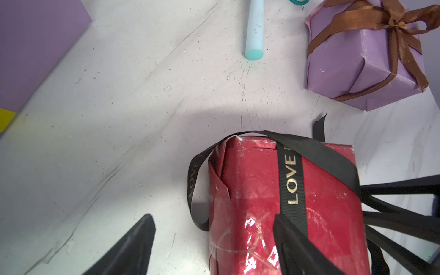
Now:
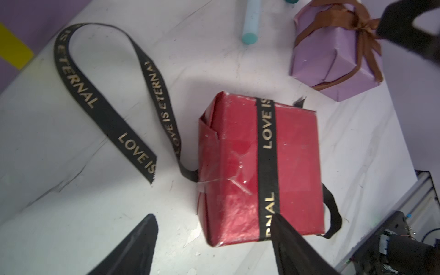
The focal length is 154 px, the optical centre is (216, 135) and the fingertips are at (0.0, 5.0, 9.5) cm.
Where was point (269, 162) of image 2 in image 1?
[295, 222]
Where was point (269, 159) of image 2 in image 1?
[295, 217]
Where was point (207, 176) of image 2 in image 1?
[219, 240]
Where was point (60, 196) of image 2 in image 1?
[50, 267]
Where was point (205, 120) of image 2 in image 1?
[215, 166]
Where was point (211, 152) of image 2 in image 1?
[223, 211]
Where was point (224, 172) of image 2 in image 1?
[240, 242]
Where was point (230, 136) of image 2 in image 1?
[246, 194]
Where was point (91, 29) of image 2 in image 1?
[78, 72]
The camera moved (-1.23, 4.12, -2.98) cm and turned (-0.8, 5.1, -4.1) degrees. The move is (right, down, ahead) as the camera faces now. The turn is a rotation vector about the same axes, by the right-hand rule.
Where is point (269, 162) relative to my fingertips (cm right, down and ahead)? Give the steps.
Same point in image 1: (295, 222)
Lens distortion: small
Without the rotation = (295, 222) rotated by (0.8, -5.1, 4.1) degrees = (272, 221)
Shift in y = 221 - 162 = 59 px
Pixels from centre = 221 - 135 = 86 px
Depth = (focal length * move down - pixels from centre * move ahead) / shift = (154 * 4.12 - 86 * (-2.98)) / 59 = (634.48 - (-256.28)) / 59 = 890.76 / 59 = 15.1 cm
Right of the camera = (x - centre x) * depth / focal length = (269 - 216) * 15.1 / 154 = 5.2 cm
Down from the camera = (y - centre y) * depth / focal length = (162 - 135) * 15.1 / 154 = 2.6 cm
Offset = (right, down, depth) - fingertips = (5.2, 2.6, 15.1) - (0.0, 5.0, 9.5) = (5.2, -2.4, 5.6) cm
Would closing now pinch that exact spot? no
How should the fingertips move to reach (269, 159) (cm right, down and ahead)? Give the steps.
Same point in image 1: (295, 217)
Lens distortion: small
Without the rotation = (295, 217) rotated by (0.8, -5.1, 4.1) degrees = (272, 216)
Shift in y = 216 - 159 = 57 px
Pixels from centre = 216 - 135 = 81 px
Depth = (focal length * move down - pixels from centre * move ahead) / shift = (154 * 4.12 - 81 * (-2.98)) / 57 = (634.48 - (-241.38)) / 57 = 875.86 / 57 = 15.4 cm
Right of the camera ≈ 5.3 cm
Down from the camera ≈ 2.2 cm
Offset = (right, down, depth) - fingertips = (5.3, 2.2, 15.4) - (0.0, 5.0, 9.5) = (5.3, -2.8, 5.9) cm
Would closing now pinch that exact spot? no
